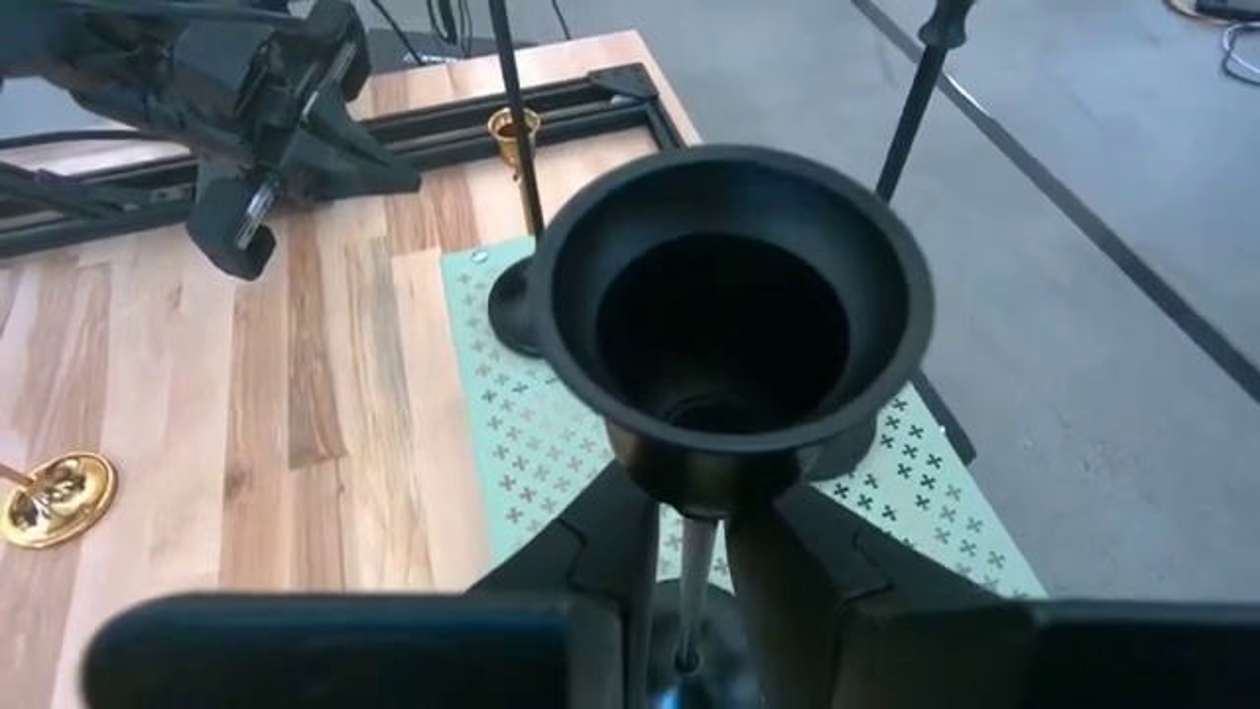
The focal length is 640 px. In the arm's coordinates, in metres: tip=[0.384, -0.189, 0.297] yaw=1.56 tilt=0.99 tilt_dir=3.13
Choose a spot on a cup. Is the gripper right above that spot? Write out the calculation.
Cup: at (727, 316)
Spot straight below the gripper: (692, 466)
Error right in the image ≈ 0.003 m
Error up in the image ≈ 0.010 m
Image right, in the arm's axes = (cos(yaw), sin(yaw)) = (cos(1.56), sin(1.56)) = (0.011, 1.000)
Image up, in the arm's axes = (-sin(yaw), cos(yaw)) = (-1.000, 0.011)
Move = error right · image right + error up · image up = 0.003 · (0.011, 1.000) + 0.010 · (-1.000, 0.011) = (-0.010, 0.003) m
New position = tip + move = (0.384, -0.189) + (-0.010, 0.003) = (0.374, -0.186) m
Length of the move = √((-0.010)² + 0.003²) = 0.010 m
Lined up (within 0.02 m)? 0.010 < 0.02, so yes
